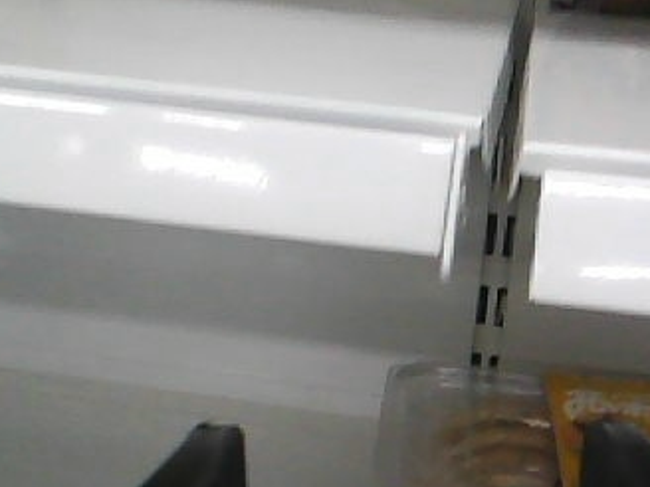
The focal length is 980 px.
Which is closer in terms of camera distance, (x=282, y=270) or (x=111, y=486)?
(x=111, y=486)

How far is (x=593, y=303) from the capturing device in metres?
0.20

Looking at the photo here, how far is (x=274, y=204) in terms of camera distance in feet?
0.78

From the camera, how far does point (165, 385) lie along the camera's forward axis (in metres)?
0.70

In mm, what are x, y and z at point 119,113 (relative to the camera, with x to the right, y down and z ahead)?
(-49, -31, 243)

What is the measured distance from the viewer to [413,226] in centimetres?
23.0

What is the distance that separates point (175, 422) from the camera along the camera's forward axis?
2.190ft

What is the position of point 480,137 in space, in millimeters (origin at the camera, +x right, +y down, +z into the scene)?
(37, -26, 234)

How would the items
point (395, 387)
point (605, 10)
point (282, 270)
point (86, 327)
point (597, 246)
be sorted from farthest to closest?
point (86, 327), point (282, 270), point (395, 387), point (605, 10), point (597, 246)

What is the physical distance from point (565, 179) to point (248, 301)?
18.80 inches

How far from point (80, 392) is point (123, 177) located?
48.8 cm

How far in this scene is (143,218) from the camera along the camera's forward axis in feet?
0.80

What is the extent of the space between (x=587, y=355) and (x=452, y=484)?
0.662 feet

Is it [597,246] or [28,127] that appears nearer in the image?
[597,246]

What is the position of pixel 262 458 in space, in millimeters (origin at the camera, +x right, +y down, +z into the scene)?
(-39, 137, 628)

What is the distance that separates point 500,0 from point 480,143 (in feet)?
0.89

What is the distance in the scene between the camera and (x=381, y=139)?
231 mm

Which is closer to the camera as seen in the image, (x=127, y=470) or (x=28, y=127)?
(x=28, y=127)

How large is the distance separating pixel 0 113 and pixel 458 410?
33.0 cm

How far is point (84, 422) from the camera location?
0.67 m

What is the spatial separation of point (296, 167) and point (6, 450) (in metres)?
0.47

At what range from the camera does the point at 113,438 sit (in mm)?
649

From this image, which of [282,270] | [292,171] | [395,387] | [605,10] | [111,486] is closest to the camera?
[292,171]
